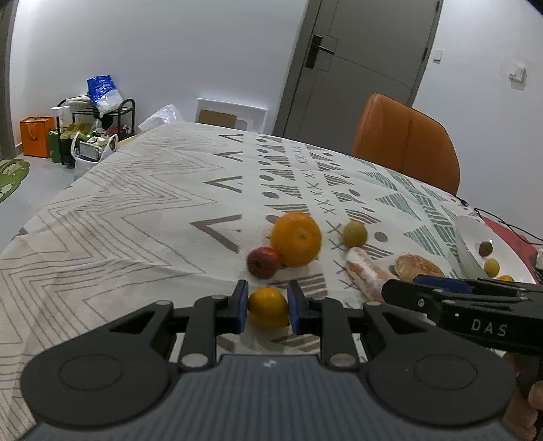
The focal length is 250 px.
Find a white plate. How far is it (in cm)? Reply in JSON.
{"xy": [472, 231], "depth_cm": 30.8}
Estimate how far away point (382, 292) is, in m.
0.17
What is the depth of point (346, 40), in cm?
121.4
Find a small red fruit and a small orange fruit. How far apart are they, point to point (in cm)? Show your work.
Small red fruit: pixel (263, 261), depth ≈ 17.8 cm
Small orange fruit: pixel (297, 237), depth ≈ 18.7 cm
Offset across the image ≈ 3.0 cm
Depth offset = 18.7 - 17.8 = 0.9 cm
Distance = √(offset across the image² + depth offset²) = √(3.0² + 0.9²) = 3.1 cm
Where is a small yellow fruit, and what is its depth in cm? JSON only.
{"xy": [355, 233], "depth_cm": 23.1}
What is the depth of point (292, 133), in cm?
161.8
